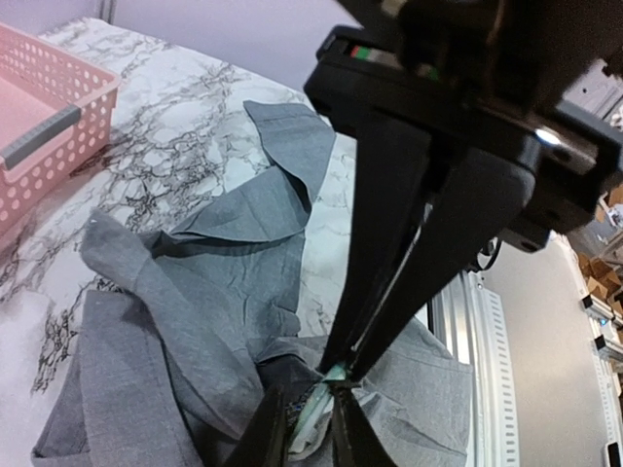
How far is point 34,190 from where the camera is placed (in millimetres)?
220

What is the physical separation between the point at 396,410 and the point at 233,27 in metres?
0.634

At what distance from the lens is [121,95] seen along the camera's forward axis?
0.364 m

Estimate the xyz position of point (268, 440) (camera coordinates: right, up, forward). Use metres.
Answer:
(-0.009, -0.047, 0.064)

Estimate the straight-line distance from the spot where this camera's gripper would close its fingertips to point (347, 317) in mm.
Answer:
29

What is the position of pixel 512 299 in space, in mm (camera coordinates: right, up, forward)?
(328, -113, 458)

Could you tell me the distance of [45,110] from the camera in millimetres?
292

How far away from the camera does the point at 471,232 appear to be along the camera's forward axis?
74 mm

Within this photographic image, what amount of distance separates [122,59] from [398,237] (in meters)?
0.526

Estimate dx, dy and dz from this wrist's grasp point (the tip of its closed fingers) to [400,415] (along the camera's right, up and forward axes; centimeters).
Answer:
(7.5, -10.0, 14.3)

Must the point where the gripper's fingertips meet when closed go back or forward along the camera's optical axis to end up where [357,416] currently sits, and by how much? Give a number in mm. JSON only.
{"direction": "back", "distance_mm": 20}

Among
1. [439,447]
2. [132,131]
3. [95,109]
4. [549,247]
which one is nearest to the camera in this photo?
[439,447]

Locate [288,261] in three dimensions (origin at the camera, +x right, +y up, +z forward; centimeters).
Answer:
(-1.9, -3.0, 30.6)

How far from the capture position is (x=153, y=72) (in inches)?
16.57

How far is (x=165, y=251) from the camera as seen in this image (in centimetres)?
25.5

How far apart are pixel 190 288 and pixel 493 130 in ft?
0.755

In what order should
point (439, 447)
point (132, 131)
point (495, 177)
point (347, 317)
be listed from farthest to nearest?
point (132, 131) > point (439, 447) > point (347, 317) > point (495, 177)

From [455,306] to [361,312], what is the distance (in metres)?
0.354

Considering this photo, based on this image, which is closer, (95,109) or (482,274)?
(95,109)

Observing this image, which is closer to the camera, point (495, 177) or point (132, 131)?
point (495, 177)

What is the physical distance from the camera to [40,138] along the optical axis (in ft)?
0.609

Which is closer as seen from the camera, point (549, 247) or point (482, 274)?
point (482, 274)

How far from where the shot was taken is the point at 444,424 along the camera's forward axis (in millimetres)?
247

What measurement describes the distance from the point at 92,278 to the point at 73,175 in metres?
0.118

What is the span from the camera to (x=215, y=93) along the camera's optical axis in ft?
1.456

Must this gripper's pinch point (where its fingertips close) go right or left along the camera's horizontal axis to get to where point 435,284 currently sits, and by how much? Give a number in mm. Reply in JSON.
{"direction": "right", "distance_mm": 32}

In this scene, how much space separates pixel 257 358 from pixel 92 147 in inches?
10.21
